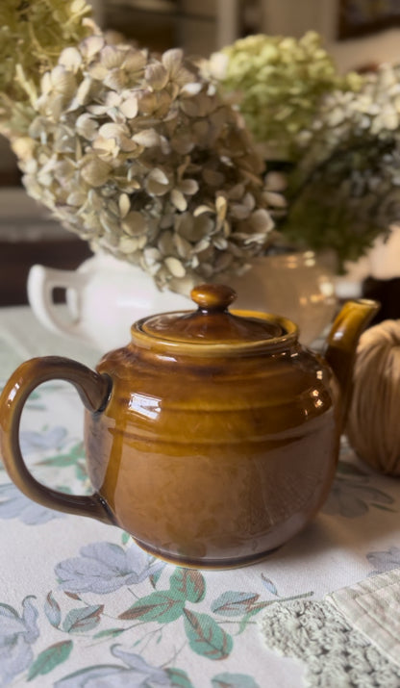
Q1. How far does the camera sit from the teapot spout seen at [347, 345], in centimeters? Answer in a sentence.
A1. From the lens, the teapot spout seen at [347, 345] is about 59.7 cm away.

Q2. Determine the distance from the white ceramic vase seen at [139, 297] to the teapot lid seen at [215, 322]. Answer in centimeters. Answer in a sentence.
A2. The estimated distance from the teapot lid seen at [215, 322] to the white ceramic vase seen at [139, 297] is 19.4 cm.

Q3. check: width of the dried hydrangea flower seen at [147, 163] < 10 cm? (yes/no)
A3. no

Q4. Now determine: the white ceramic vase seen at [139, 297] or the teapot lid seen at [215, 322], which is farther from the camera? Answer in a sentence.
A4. Comparing the white ceramic vase seen at [139, 297] with the teapot lid seen at [215, 322], the object at greater depth is the white ceramic vase.

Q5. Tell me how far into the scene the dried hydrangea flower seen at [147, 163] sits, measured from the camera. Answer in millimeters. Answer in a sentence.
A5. The dried hydrangea flower seen at [147, 163] sits 622 mm from the camera.

